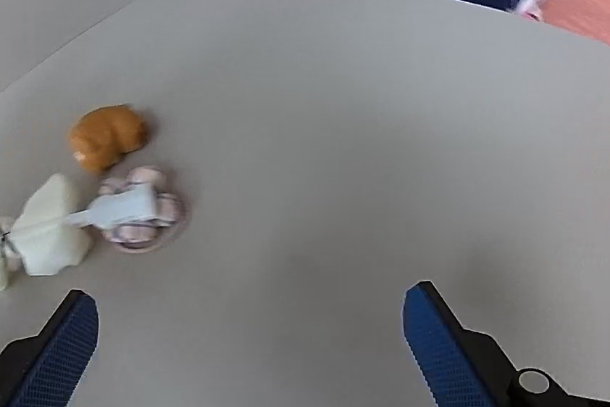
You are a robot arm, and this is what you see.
Side to side, the width of the brown plush at <109, 136> is about 34 mm.
The object referred to as the brown plush at <109, 136> is roughly 48 mm long.
The distance from the camera to the brown plush at <109, 136> is 240 mm.
The distance between the lens and the white plush at <32, 238> is 195 mm.
